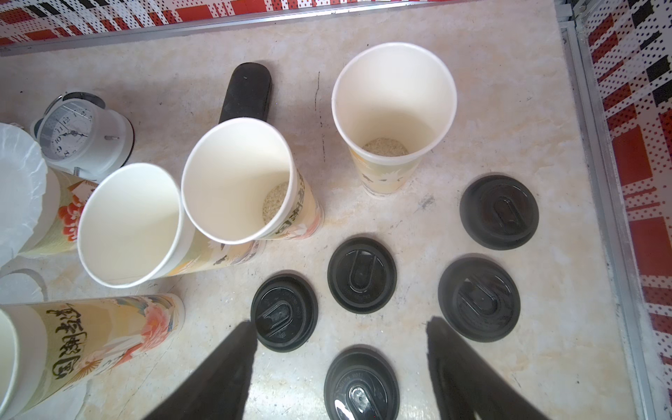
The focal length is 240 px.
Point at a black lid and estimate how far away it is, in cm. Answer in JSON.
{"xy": [498, 204], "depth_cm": 29.4}
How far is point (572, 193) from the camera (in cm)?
30.1
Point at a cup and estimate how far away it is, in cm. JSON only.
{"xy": [241, 161], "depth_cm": 21.7}
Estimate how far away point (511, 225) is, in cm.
28.6
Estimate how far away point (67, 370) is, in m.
0.20
